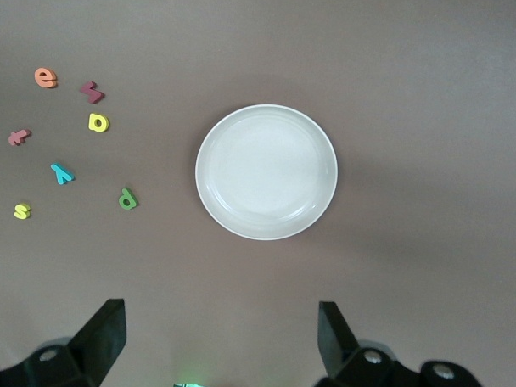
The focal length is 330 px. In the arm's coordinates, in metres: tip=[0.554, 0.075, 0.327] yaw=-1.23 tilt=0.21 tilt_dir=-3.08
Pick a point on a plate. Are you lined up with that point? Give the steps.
Plate: pixel (266, 165)
Going straight down, the gripper lands at: (249, 160)
Offset right in the image ≈ 0.023 m
Offset up in the image ≈ -0.009 m
Image right, in the arm's axes = (cos(yaw), sin(yaw)) = (cos(-1.23), sin(-1.23)) = (0.334, -0.942)
Image up, in the arm's axes = (-sin(yaw), cos(yaw)) = (0.942, 0.334)
Move = offset right · image right + offset up · image up = 0.023 · (0.334, -0.942) + (-0.009) · (0.942, 0.334) = (-0.001, -0.025) m
Goal = tip + move = (0.554, 0.075) + (-0.001, -0.025) = (0.553, 0.050) m
Distance to move = √((-0.001)² + (-0.025)²) = 0.025 m
Lined up (within 0.02 m)? 0.025 ≥ 0.02, so no
